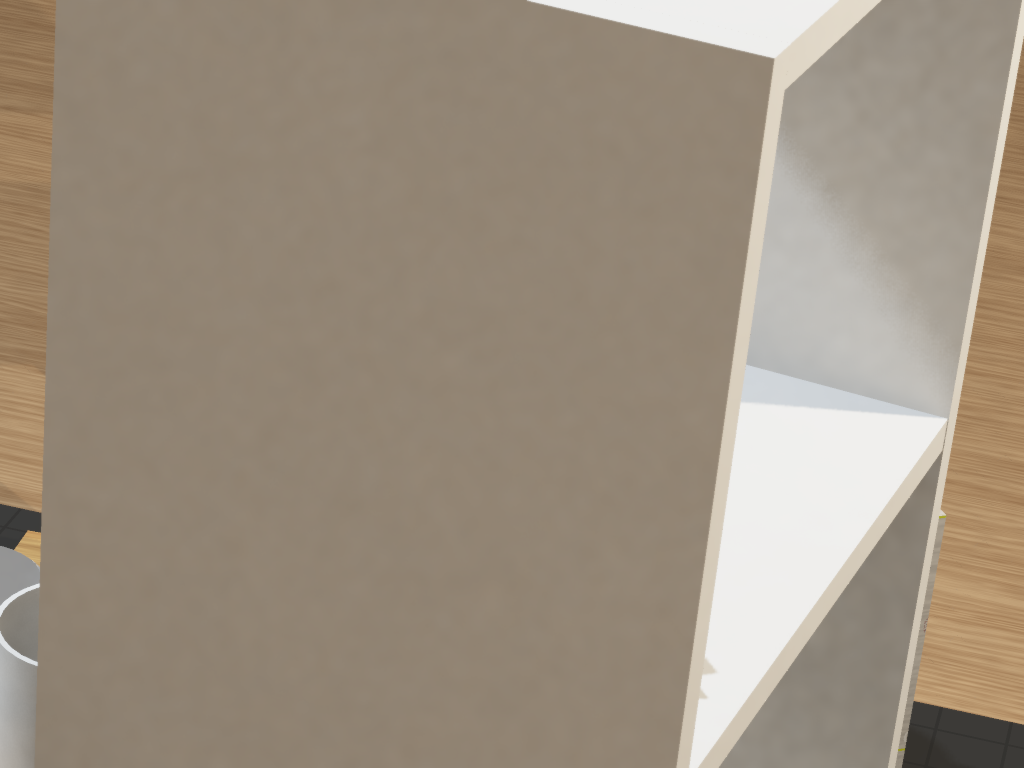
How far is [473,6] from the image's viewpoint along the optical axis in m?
1.006

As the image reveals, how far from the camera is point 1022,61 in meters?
5.167

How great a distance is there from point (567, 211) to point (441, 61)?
6.4 centimetres

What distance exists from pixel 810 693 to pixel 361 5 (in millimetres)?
563

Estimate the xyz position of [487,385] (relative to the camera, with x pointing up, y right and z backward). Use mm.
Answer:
(-1, -8, -1060)

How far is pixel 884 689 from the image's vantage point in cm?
146.0

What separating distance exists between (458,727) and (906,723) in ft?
1.589

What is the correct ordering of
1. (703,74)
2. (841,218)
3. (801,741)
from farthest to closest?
(801,741)
(841,218)
(703,74)

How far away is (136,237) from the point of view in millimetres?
1095

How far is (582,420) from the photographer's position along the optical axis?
1050 mm

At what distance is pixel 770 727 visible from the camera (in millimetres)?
1494

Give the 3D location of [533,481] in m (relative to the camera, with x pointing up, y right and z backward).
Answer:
(-0.034, 0.007, -1.067)

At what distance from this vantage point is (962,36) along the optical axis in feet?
4.333

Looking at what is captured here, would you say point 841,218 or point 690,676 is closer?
point 690,676

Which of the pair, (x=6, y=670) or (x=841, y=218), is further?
(x=6, y=670)

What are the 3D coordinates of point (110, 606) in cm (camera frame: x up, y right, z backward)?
(-8.3, -15.1, -116.4)

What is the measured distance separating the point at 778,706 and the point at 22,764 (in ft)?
1.216

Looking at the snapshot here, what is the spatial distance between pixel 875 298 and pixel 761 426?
7.9 cm

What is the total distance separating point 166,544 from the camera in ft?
3.748

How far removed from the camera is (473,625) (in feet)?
3.611

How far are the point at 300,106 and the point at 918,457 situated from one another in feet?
1.365

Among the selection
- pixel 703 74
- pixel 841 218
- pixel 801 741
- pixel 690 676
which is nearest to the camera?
pixel 703 74

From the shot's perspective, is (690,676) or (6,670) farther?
(6,670)
